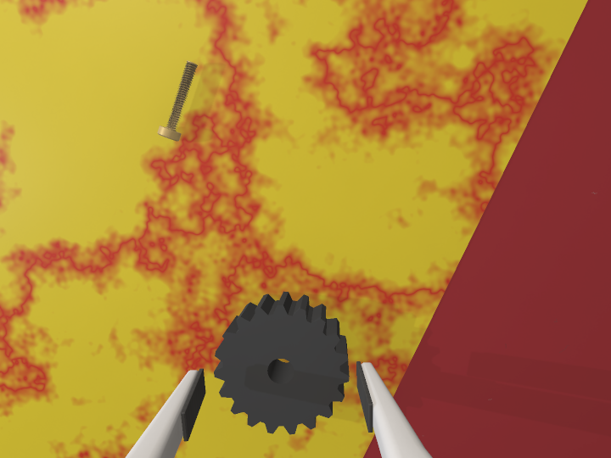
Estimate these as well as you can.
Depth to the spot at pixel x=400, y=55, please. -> Around 17.2 cm
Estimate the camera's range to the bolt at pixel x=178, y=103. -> Around 17.5 cm
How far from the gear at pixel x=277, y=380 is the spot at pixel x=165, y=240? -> Around 8.2 cm
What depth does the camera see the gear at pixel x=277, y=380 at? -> Around 17.6 cm
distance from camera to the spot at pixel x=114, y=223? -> Around 19.0 cm
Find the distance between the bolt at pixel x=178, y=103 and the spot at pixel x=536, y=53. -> Around 15.3 cm
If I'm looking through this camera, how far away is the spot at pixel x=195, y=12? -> Around 17.6 cm
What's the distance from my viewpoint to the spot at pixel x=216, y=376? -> Around 17.4 cm
